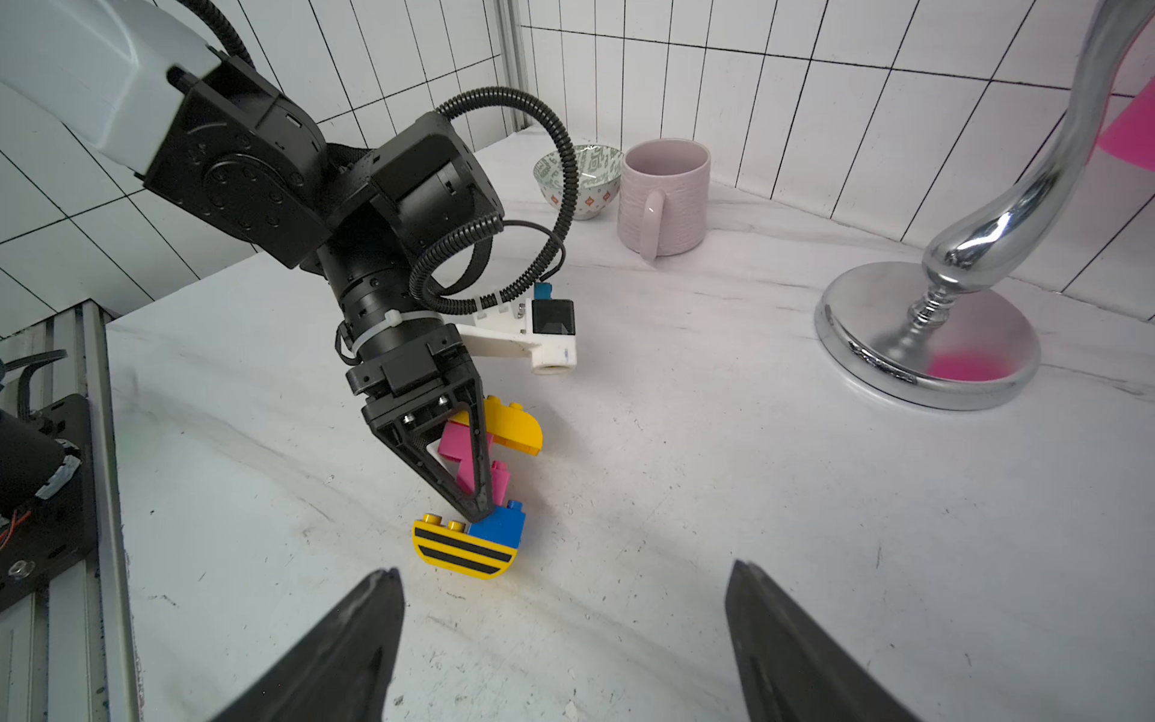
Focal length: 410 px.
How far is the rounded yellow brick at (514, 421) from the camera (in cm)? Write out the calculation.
Actual span ≈ 2.7 cm
Endpoints: (506, 445), (520, 404)
Span in pixels = √((520 - 506)² + (445 - 404)²) = 43 px
Distance from the camera = focal length × actual span / span in pixels = 410 × 2.7 / 43 = 25.7 cm
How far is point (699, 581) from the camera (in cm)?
24.9
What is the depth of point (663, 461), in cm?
30.3
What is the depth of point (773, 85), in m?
0.465
